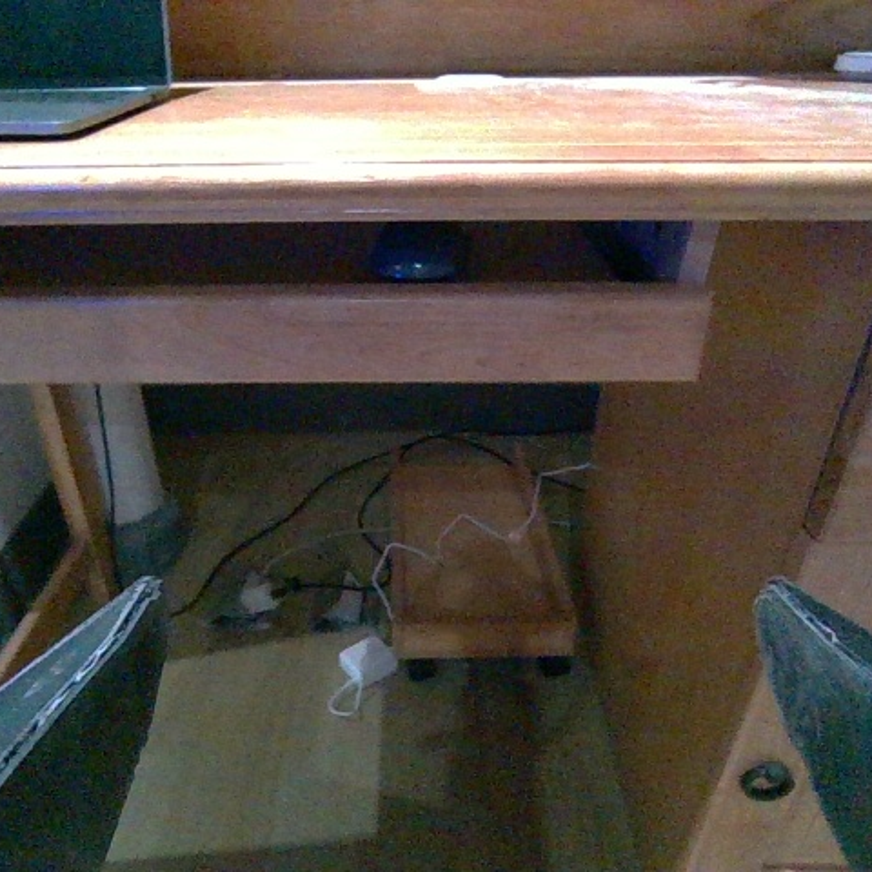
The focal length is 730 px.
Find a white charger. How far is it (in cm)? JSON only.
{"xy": [360, 662], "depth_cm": 102.5}
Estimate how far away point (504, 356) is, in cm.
36.8
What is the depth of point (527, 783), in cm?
88.6
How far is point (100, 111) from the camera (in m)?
0.45
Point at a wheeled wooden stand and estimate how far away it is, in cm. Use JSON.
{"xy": [476, 573], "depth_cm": 107.6}
